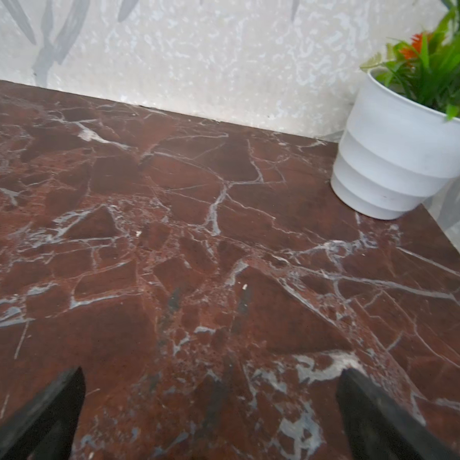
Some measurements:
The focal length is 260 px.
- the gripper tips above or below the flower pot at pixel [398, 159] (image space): below
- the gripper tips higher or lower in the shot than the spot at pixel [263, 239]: lower
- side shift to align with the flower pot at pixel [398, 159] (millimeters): right 183
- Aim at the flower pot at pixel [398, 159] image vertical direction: up
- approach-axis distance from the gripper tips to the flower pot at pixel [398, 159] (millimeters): 182
